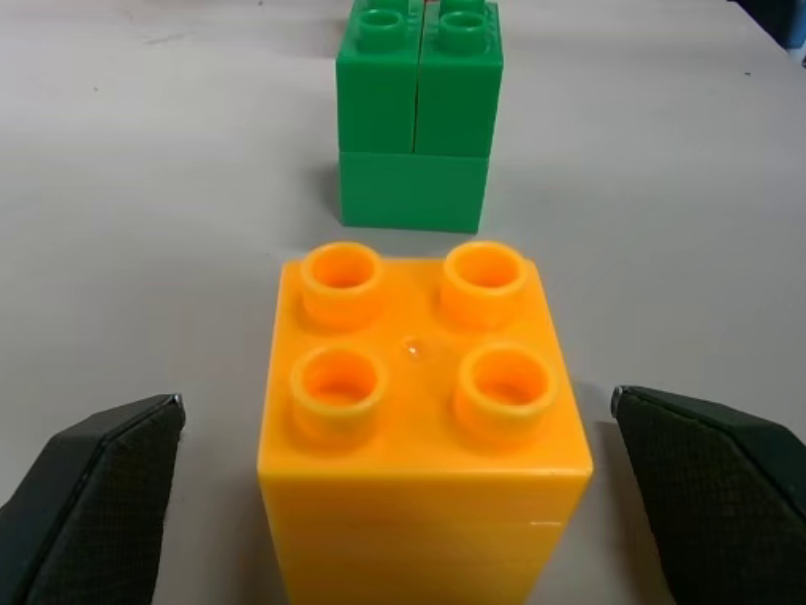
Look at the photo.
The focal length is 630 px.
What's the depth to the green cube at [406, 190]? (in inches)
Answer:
Somewhere near 5.3 inches.
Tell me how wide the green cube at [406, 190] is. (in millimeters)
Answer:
17 millimeters, roughly.
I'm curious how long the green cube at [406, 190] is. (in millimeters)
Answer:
Roughly 30 millimeters at its longest.
